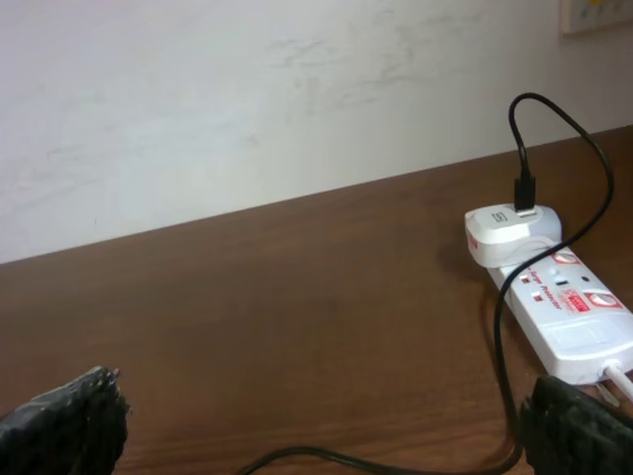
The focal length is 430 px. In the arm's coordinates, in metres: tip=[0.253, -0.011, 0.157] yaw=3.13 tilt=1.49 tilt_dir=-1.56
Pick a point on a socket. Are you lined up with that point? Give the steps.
Socket: pixel (569, 310)
Where the gripper would land, going straight down: below the image
Offset right in the image ≈ 0.136 m
Offset up in the image ≈ 0.167 m
Image right, in the arm's axes = (cos(yaw), sin(yaw)) = (cos(3.13), sin(3.13)) = (-1.000, 0.012)
Image up, in the arm's axes = (-sin(yaw), cos(yaw)) = (-0.012, -1.000)
Move = offset right × image right + offset up × image up = 0.136 × (-1.000, 0.012) + 0.167 × (-0.012, -1.000) = (-0.138, -0.165) m
Goal = tip + move = (0.253, -0.011) + (-0.138, -0.165) = (0.115, -0.176) m
Length of the move = √((-0.138)² + (-0.165)²) = 0.215 m
Lined up (within 0.02 m)? 0.215 ≥ 0.02, so no
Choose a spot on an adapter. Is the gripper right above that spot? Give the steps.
Adapter: pixel (503, 231)
Where the gripper would land, going straight down: below the image
Offset right in the image ≈ 0.116 m
Offset up in the image ≈ 0.235 m
Image right, in the arm's axes = (cos(yaw), sin(yaw)) = (cos(3.13), sin(3.13)) = (-1.000, 0.012)
Image up, in the arm's axes = (-sin(yaw), cos(yaw)) = (-0.012, -1.000)
Move = offset right × image right + offset up × image up = 0.116 × (-1.000, 0.012) + 0.235 × (-0.012, -1.000) = (-0.119, -0.234) m
Goal = tip + move = (0.253, -0.011) + (-0.119, -0.234) = (0.134, -0.245) m
Length of the move = √((-0.119)² + (-0.234)²) = 0.263 m
Lined up (within 0.02 m)? 0.263 ≥ 0.02, so no
